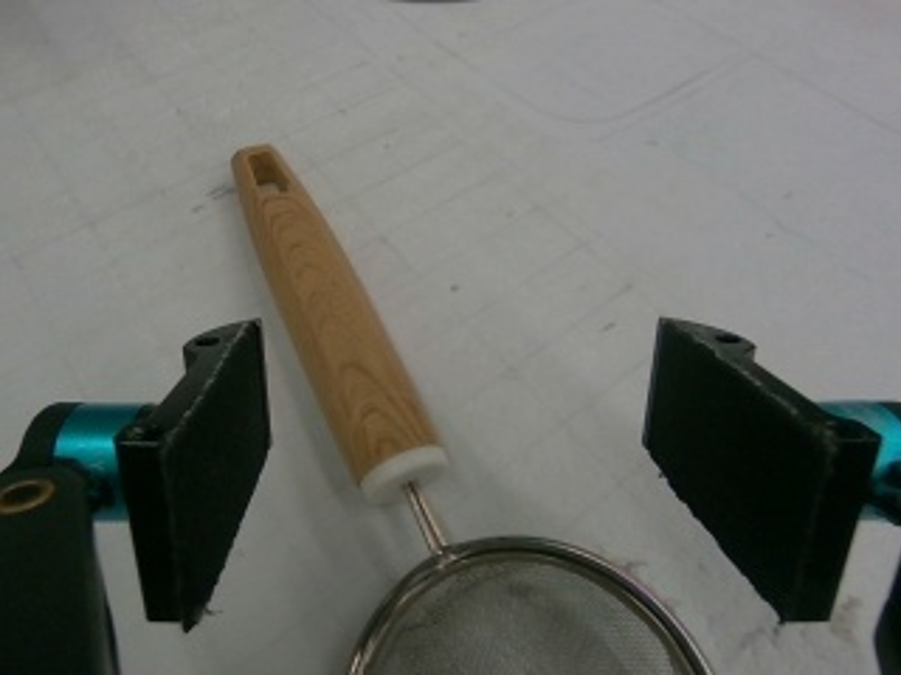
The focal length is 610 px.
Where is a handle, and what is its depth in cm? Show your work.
Pixel: (325, 296)
Endpoints: (291, 335), (367, 297)
Size in the image = sqrt((367 - 291)^2 + (335 - 297)^2) = 85 px
Physical size ≈ 2.1 cm
Depth = focal length * physical size / size in the image = 610 * 2.1 / 85 = 15.1 cm
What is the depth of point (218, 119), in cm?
22.0
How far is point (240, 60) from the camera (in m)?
0.24
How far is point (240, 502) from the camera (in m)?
0.09
